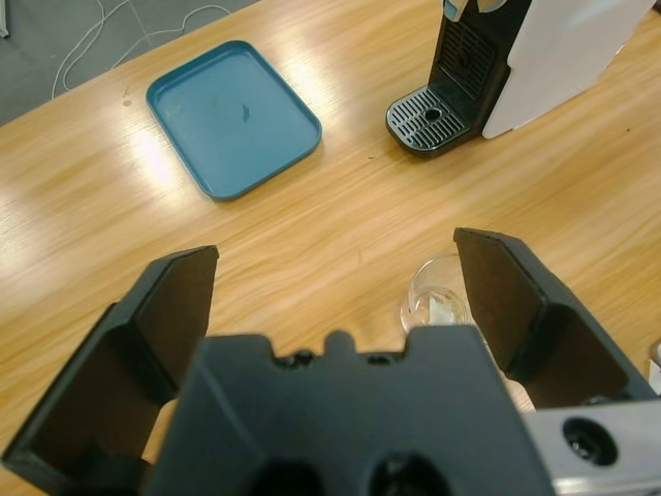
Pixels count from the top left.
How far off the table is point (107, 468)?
257 millimetres
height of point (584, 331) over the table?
247 millimetres
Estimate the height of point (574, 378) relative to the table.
241 millimetres
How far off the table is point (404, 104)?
26 millimetres
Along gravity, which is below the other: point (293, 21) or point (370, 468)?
point (293, 21)
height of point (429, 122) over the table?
26 millimetres
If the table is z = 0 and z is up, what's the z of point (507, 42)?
126 millimetres
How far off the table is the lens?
319 millimetres
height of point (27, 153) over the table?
0 millimetres
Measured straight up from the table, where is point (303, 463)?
273 millimetres
